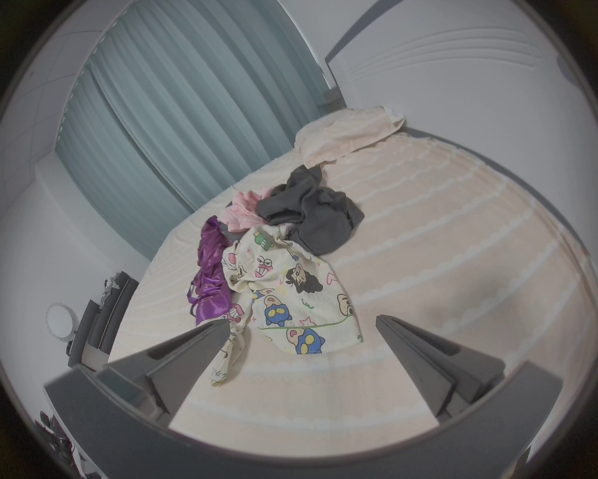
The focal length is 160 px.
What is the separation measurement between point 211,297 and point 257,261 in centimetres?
12.4

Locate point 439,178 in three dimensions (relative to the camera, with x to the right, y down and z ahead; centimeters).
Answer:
(31.9, -13.7, 27.7)

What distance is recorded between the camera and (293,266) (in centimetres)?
25.7

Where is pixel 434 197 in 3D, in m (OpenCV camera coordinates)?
(0.274, -0.084, 0.257)

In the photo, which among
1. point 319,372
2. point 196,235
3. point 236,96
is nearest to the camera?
point 319,372

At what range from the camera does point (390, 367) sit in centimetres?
14.0

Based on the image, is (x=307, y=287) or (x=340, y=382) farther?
(x=307, y=287)

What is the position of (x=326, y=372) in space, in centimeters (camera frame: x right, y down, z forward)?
(3.6, 17.0, 16.9)

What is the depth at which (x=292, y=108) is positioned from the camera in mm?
1140

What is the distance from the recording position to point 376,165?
42.3 centimetres

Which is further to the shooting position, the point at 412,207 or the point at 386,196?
the point at 386,196

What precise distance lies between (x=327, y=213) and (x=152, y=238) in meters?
2.576

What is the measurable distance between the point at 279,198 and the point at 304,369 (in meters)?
0.280

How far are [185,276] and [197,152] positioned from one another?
123.9 centimetres

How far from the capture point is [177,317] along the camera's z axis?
0.397 m

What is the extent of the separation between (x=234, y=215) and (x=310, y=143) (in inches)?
17.26

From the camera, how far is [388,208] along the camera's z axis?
30.4cm

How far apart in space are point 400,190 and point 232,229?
37.6 centimetres

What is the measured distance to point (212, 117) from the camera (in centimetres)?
103.8

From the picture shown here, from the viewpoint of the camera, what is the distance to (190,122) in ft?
3.366

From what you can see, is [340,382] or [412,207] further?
[412,207]

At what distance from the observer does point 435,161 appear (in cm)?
31.2

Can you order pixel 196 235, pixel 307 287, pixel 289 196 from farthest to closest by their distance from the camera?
pixel 196 235
pixel 289 196
pixel 307 287
